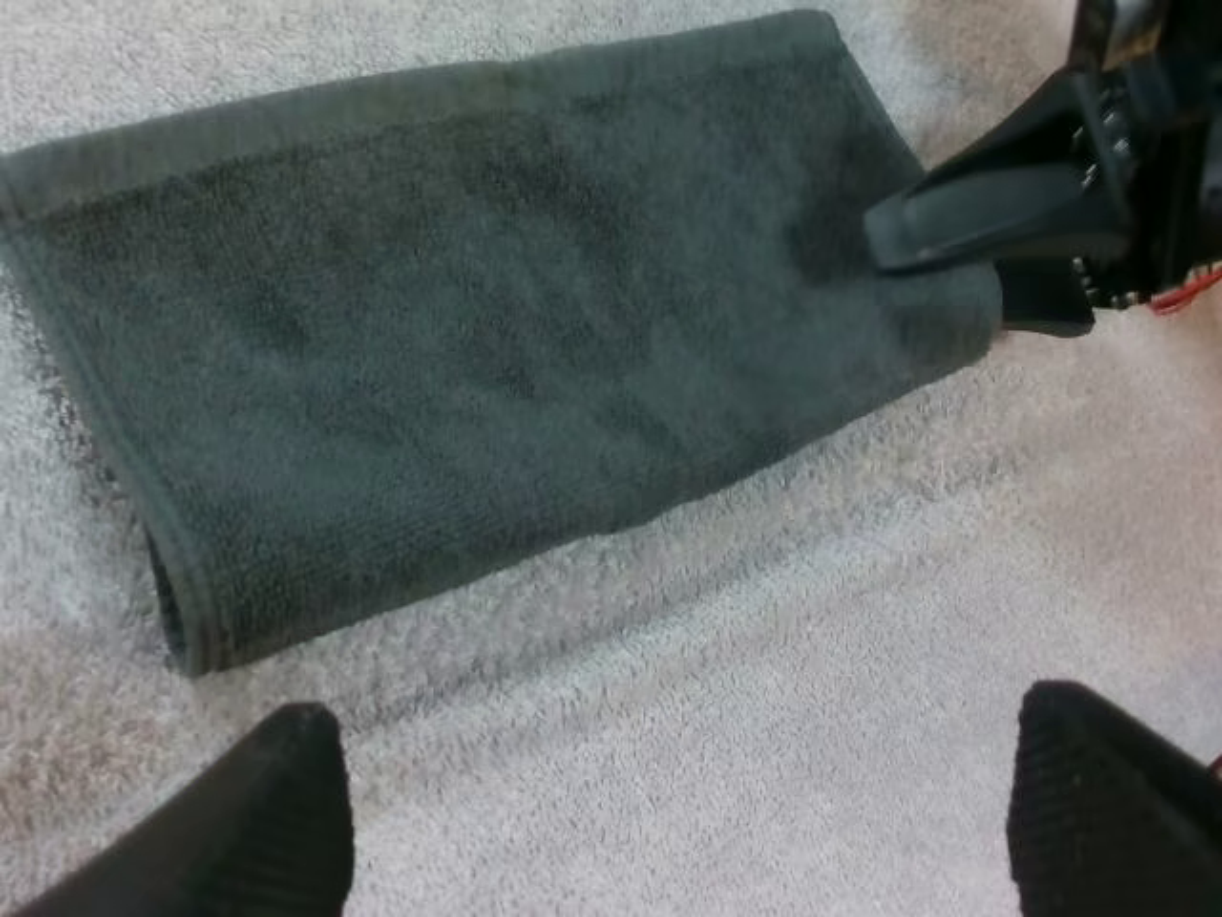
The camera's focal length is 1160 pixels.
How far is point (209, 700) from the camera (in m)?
0.273
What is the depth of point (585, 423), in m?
0.323
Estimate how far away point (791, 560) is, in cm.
37.2
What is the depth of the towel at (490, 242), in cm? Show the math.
Physical span ~ 13.8 cm
Opposite edges: (429, 70), (593, 533)
Span in the image = sqrt((593 - 429)**2 + (533 - 70)**2) = 491 px
Depth = focal length * physical span / span in the image = 1160 * 13.8 / 491 = 32.6 cm
